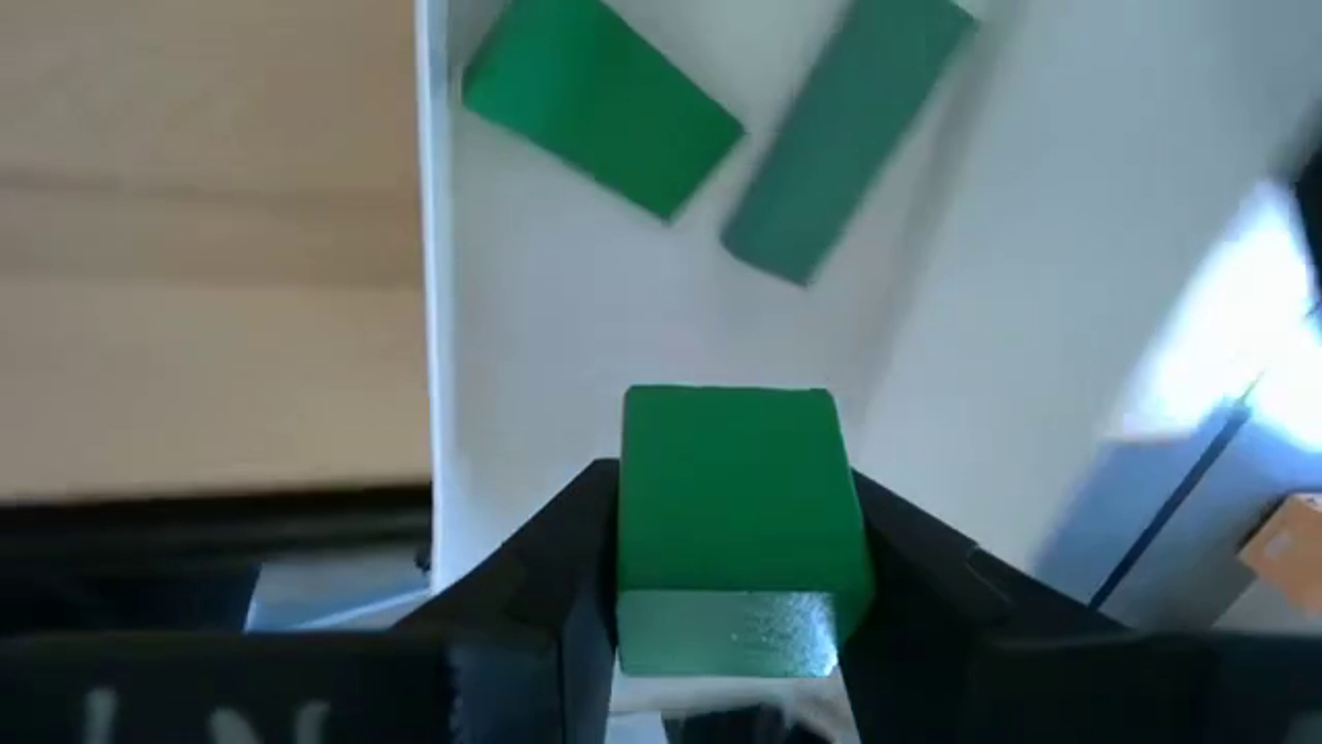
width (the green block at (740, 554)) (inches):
1.1
